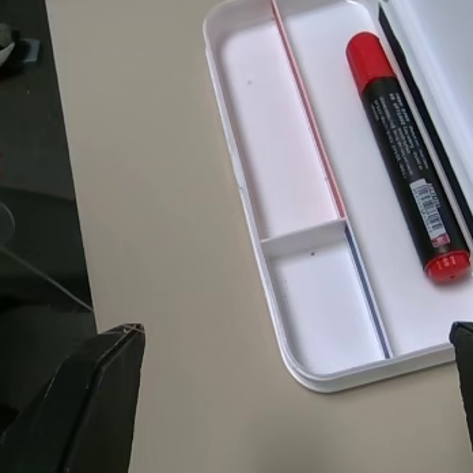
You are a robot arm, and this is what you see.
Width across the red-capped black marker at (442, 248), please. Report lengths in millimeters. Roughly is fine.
I'd put it at 17 mm.
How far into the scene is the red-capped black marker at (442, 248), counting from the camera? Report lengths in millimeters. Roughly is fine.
206 mm, roughly.
